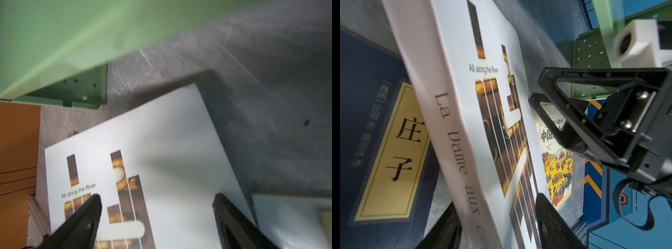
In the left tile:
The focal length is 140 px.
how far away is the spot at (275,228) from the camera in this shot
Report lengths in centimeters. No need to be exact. 11 centimeters
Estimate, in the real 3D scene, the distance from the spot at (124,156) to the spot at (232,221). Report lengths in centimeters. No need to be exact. 9 centimeters
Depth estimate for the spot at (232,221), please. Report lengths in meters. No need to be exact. 0.08 meters
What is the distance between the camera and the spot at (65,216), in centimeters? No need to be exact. 14 centimeters
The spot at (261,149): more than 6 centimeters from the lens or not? yep
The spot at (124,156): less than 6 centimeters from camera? nope
